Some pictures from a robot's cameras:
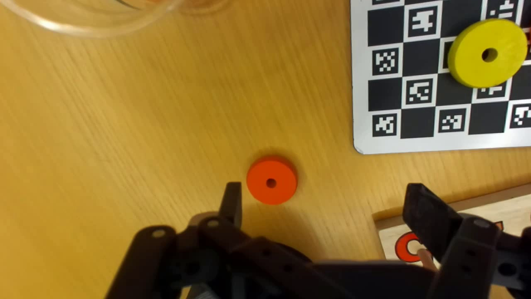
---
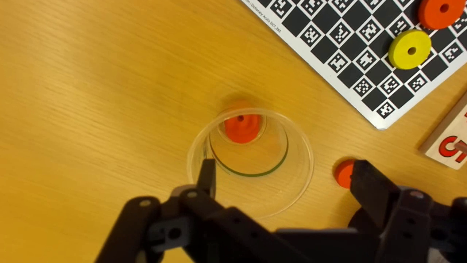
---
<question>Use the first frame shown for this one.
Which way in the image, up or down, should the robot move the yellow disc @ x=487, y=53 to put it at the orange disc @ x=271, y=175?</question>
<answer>Down</answer>
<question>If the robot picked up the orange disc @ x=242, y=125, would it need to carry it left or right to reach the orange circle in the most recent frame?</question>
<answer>Right</answer>
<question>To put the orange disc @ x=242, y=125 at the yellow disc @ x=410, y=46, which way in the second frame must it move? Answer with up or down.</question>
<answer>Up</answer>
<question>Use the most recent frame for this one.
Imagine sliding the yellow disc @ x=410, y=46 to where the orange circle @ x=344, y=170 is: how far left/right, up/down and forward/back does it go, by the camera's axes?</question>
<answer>Left by 37 millimetres, down by 127 millimetres, forward by 63 millimetres</answer>
